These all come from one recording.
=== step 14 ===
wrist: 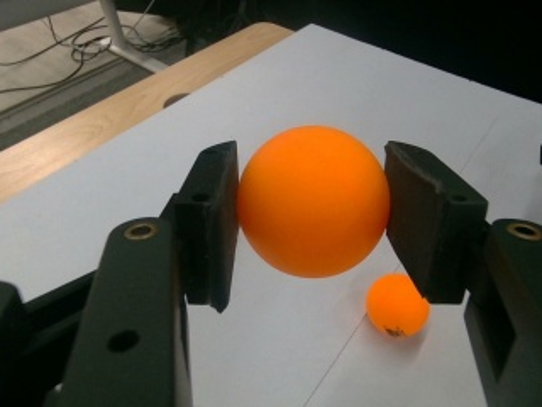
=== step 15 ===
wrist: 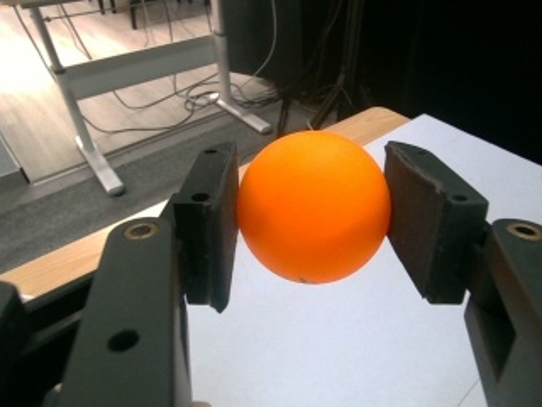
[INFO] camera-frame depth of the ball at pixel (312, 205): 96 mm
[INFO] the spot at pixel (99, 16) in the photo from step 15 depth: 3669 mm
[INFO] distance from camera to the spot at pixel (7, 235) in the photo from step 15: 1403 mm
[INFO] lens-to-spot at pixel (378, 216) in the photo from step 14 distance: 98 mm
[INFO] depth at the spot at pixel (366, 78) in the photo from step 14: 463 mm
